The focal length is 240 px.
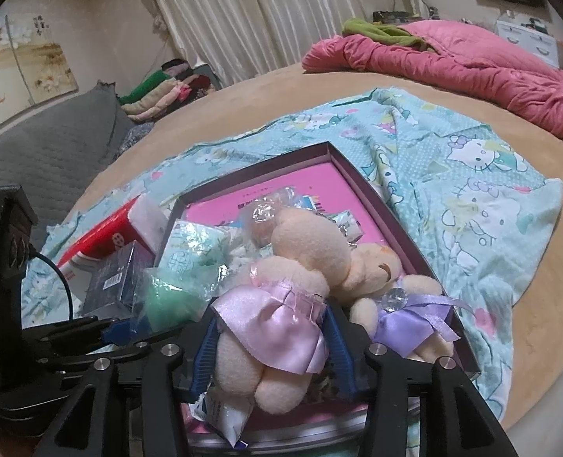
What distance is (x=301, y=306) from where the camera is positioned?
100 millimetres

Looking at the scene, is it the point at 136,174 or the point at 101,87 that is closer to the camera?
the point at 136,174

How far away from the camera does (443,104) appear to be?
15.26 inches

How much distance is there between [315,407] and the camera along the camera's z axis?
119 millimetres

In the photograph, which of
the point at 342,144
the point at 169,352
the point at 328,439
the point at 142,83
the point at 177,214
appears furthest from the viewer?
the point at 142,83

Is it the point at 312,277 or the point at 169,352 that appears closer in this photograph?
the point at 169,352

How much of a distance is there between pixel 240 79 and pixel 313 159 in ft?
8.654

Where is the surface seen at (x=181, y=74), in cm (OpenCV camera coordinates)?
(-95.3, -151.2, 185.2)

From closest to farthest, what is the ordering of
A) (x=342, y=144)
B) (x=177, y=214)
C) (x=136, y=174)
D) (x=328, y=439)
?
(x=328, y=439) < (x=177, y=214) < (x=342, y=144) < (x=136, y=174)

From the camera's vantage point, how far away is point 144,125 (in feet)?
4.515

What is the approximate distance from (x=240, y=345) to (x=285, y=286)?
0.104 feet

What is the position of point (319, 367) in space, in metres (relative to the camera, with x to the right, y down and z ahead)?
(0.016, 0.058, 0.088)

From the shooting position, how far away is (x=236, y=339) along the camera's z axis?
9.0cm

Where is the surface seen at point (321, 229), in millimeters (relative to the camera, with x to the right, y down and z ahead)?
(20, 1, 122)

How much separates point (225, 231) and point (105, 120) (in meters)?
1.656

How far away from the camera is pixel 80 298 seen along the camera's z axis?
25.0cm

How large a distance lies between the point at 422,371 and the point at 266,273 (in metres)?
0.080

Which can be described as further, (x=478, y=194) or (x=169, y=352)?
(x=478, y=194)

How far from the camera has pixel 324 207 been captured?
0.254 metres

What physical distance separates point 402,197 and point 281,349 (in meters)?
0.181

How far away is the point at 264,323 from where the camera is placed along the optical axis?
91 mm

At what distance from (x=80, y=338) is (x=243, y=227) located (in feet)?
0.583

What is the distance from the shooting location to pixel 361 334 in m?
0.085
